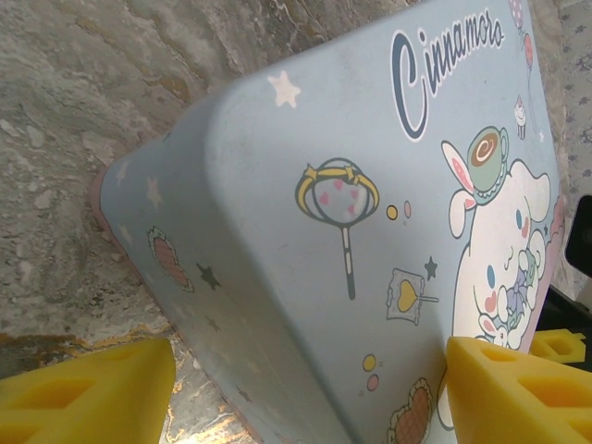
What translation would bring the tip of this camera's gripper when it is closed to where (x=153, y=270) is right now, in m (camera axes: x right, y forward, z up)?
(-0.038, 0.001, 0.022)

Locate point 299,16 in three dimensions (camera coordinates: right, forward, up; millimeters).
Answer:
(2, 161, 92)

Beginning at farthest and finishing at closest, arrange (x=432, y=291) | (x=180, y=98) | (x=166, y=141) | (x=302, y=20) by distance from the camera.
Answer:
(x=302, y=20)
(x=180, y=98)
(x=432, y=291)
(x=166, y=141)

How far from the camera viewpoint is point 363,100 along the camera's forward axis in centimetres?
6.6

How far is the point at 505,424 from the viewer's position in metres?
0.064

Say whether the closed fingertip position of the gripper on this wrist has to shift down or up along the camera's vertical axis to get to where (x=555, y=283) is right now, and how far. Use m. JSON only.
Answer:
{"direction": "down", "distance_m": 0.039}

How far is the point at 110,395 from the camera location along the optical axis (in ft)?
0.215

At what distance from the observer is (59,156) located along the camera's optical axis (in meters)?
0.099

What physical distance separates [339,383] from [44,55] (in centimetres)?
11.0

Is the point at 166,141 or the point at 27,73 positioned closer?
the point at 166,141

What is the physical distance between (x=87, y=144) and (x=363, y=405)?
0.098 metres

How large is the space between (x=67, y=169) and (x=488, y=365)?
11.5 centimetres

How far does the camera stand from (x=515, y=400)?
62mm

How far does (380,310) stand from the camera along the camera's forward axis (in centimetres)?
7.0

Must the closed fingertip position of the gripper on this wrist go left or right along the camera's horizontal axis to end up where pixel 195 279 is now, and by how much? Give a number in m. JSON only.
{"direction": "left", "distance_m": 0.022}

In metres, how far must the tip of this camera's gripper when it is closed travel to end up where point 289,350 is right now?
0.035

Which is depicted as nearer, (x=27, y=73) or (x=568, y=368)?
(x=568, y=368)

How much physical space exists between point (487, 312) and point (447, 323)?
27 mm

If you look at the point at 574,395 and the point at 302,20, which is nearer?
the point at 574,395

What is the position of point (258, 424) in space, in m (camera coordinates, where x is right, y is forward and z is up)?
(-0.011, 0.114, -0.064)

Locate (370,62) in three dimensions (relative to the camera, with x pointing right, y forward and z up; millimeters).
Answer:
(15, 69, 30)

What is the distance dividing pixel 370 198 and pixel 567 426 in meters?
0.046

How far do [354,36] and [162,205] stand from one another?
0.153ft

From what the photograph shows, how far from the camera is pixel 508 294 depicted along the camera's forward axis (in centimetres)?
11.9

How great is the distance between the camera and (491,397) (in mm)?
68

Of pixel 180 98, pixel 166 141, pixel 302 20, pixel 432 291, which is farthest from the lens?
pixel 302 20

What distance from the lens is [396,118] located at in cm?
7.4
